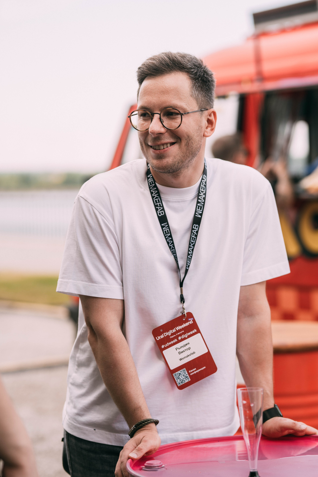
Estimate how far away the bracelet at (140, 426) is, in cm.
236.0
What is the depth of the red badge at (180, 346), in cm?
250.0
